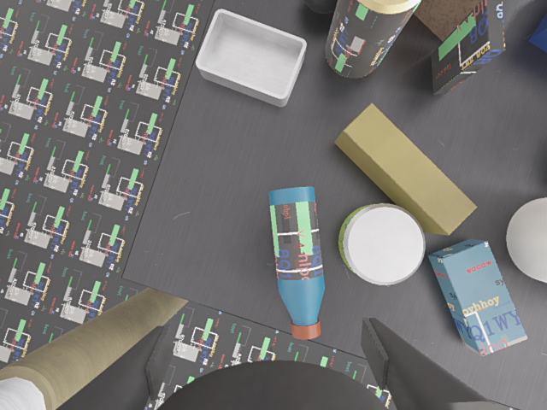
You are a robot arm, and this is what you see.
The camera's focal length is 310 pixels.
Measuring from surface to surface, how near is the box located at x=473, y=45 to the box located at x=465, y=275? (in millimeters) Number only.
169

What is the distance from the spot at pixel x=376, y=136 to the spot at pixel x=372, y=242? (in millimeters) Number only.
107

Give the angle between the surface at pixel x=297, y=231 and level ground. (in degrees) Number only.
3

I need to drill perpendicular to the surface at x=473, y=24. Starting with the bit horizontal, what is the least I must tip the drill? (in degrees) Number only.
0

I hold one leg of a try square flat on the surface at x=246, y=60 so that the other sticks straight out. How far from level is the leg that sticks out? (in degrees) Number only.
90

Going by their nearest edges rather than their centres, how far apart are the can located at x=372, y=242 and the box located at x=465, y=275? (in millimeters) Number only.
19

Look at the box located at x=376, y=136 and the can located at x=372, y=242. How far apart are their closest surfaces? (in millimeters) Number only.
5

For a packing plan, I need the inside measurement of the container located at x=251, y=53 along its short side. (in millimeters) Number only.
64

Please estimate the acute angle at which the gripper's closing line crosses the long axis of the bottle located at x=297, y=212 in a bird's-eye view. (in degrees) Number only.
86

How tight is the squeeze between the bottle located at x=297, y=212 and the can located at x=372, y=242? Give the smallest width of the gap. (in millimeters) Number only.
23

